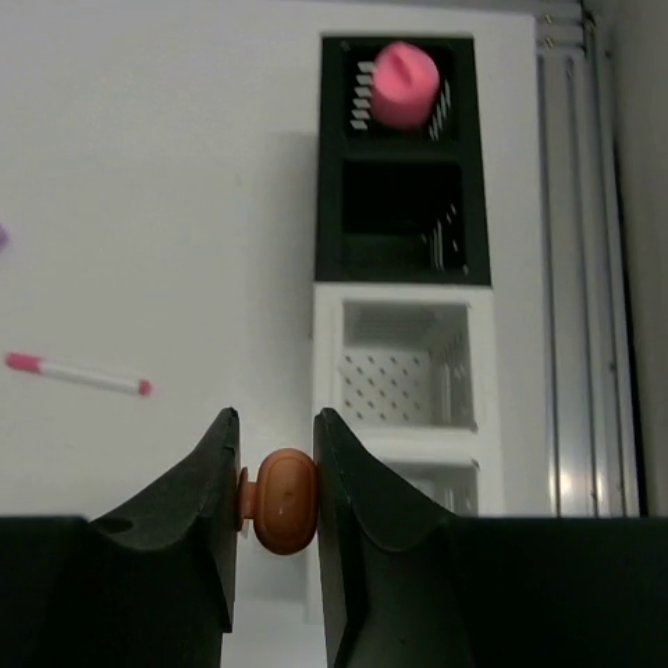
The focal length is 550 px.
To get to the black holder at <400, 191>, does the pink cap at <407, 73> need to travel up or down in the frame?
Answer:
down
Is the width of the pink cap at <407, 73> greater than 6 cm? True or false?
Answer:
false
